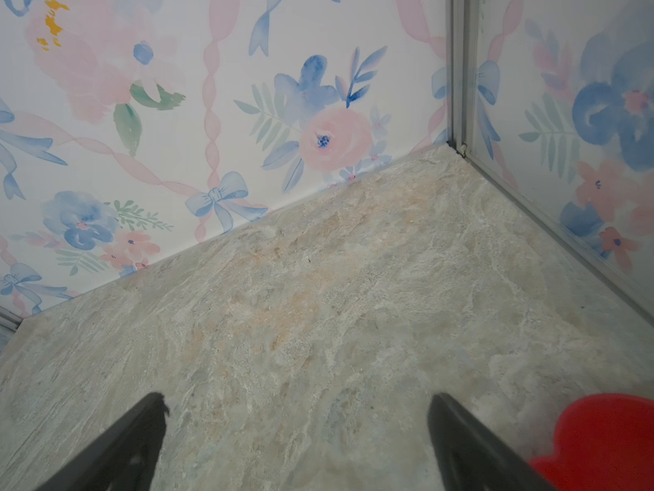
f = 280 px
Q1. What left/right and up/down correction puts the red flower-shaped plate @ (632,439) dead ahead of the jaws? Round it. Tell me briefly.
A1. 25 cm to the right and 13 cm down, then it's aligned.

Q2. How far does the TCP still need to travel forward to reach the level of the red flower-shaped plate @ (632,439)? Round it. Tell me briefly.
A2. About 7 cm, forward only.

